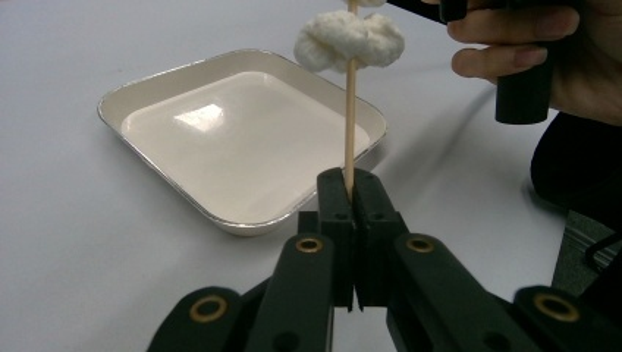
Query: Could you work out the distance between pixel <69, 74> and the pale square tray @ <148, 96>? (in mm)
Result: approx. 78 mm
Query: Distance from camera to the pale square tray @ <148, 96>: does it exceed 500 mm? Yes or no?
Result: no
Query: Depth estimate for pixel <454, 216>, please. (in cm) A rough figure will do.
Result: approx. 20 cm
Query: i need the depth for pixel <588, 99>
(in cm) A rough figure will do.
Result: approx. 17 cm
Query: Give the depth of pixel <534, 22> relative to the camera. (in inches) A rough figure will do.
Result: approx. 6 in
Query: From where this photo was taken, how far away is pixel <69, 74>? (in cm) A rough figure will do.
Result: approx. 24 cm
